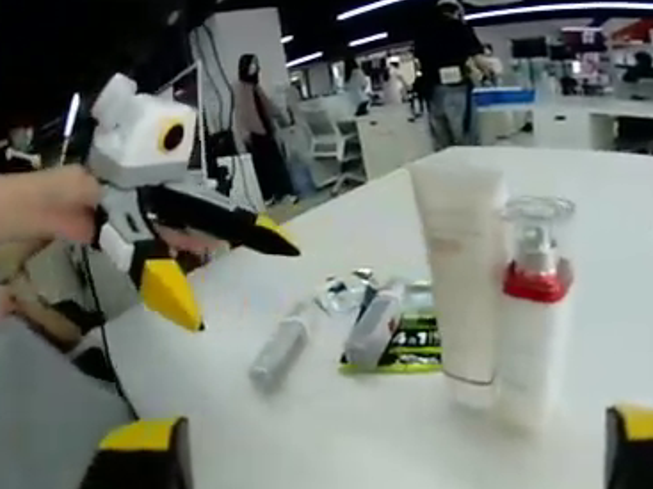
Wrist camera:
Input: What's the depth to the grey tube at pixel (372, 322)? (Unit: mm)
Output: Close to 348 mm.
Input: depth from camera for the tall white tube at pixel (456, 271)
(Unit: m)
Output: 0.215 m, roughly.
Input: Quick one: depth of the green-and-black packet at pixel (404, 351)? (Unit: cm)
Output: The green-and-black packet at pixel (404, 351) sits about 33.9 cm away.
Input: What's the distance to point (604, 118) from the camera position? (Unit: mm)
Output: 1905 mm.
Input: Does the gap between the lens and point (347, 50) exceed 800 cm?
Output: No
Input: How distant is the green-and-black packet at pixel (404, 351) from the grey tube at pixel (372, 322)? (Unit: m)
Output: Roughly 0.041 m in a straight line.
